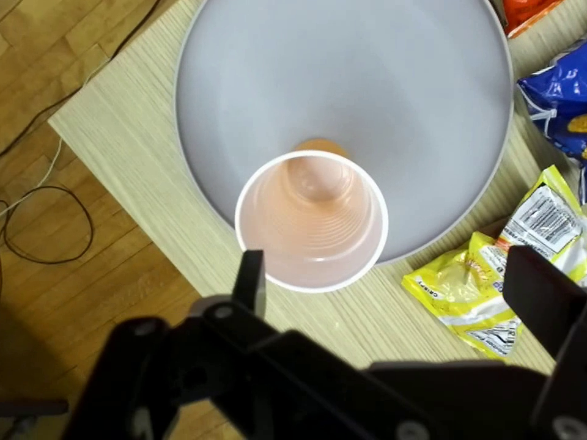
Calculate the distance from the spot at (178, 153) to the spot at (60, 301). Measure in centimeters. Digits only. 116.0
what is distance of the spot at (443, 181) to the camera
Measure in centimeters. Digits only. 37.0
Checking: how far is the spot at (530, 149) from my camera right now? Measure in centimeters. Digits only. 35.8
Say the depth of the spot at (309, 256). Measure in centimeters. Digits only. 32.2
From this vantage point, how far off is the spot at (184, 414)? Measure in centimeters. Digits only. 162.4
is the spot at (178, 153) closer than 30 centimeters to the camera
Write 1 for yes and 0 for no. 0
